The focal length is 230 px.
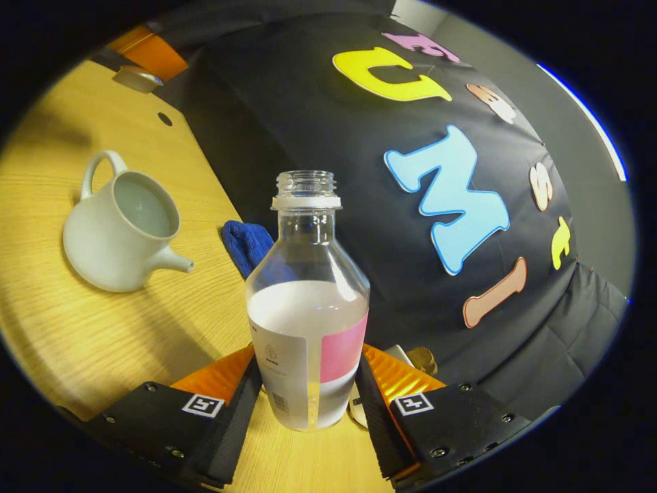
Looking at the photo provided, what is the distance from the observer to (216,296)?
0.723 feet

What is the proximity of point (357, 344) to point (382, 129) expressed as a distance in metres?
0.49

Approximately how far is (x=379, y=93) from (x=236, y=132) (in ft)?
1.19

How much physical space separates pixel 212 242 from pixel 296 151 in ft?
0.90

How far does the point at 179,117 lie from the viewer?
0.40 metres

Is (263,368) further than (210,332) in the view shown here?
No

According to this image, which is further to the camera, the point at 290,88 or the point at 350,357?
the point at 290,88

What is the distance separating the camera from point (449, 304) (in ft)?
1.60

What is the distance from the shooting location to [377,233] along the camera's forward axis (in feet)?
1.46

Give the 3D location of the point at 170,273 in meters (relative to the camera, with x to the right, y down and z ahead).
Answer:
(-0.154, 0.029, 0.172)

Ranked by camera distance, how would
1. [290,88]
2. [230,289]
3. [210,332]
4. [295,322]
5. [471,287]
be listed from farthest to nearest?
1. [471,287]
2. [290,88]
3. [230,289]
4. [210,332]
5. [295,322]

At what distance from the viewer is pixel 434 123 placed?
432 millimetres

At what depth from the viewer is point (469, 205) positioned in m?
0.46

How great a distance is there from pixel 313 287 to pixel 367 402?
0.08 meters

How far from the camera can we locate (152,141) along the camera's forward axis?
0.800 ft

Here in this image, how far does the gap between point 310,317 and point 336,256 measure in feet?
0.10

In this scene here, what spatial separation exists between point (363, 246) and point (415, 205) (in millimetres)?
155

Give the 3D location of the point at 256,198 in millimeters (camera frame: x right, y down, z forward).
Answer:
(-149, -116, 429)

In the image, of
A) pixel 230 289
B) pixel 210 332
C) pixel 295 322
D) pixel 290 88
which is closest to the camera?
pixel 295 322

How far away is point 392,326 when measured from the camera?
18.99 inches

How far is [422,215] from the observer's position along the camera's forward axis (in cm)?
44.9

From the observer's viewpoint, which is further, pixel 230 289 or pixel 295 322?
pixel 230 289

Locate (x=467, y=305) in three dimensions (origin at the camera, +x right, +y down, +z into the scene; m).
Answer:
(0.389, 0.178, 0.496)
